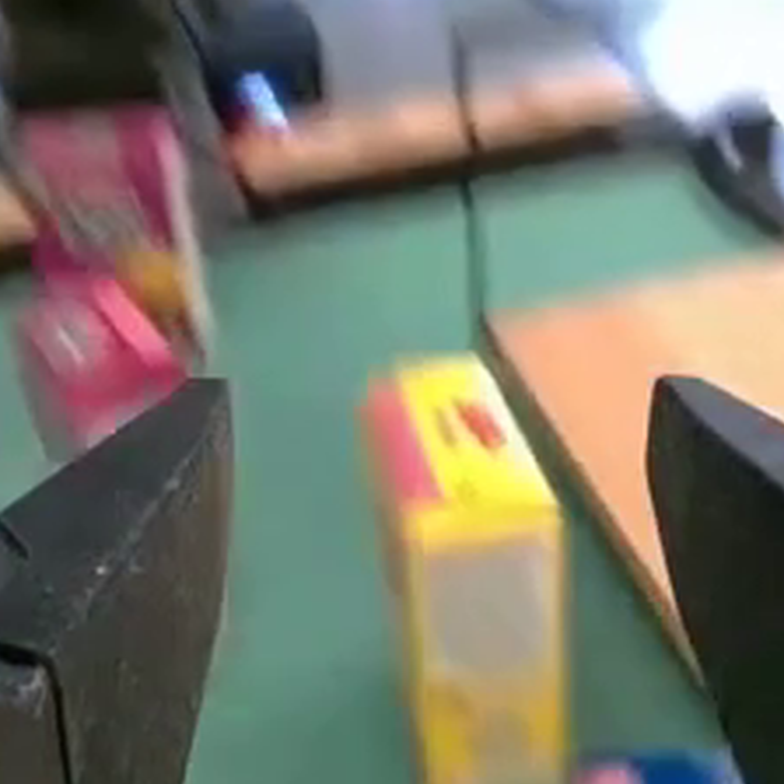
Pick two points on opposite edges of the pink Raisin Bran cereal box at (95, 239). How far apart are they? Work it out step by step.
Actual size: about 7.7 cm
Edge pixels: (37, 248), (193, 226)
Size in the image = sqrt((193 - 37)^2 + (248 - 226)^2) = 158 px
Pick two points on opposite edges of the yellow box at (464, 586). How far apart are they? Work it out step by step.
Actual size: about 4.6 cm
Edge pixels: (395, 597), (561, 571)
Size in the image = sqrt((561 - 395)^2 + (597 - 571)^2) = 168 px
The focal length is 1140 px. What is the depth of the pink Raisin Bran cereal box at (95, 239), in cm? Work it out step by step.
Depth = focal length * actual size / size in the image = 1140 * 7.7 / 158 = 55.6 cm
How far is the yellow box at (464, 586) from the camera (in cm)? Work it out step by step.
Depth = focal length * actual size / size in the image = 1140 * 4.6 / 168 = 31.2 cm
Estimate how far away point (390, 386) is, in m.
0.350
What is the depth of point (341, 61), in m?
3.366
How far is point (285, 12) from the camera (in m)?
2.364
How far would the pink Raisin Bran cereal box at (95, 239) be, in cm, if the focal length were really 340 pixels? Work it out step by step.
Depth = focal length * actual size / size in the image = 340 * 7.7 / 158 = 16.6 cm
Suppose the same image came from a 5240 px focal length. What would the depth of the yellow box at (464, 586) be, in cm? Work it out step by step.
Depth = focal length * actual size / size in the image = 5240 * 4.6 / 168 = 143.5 cm
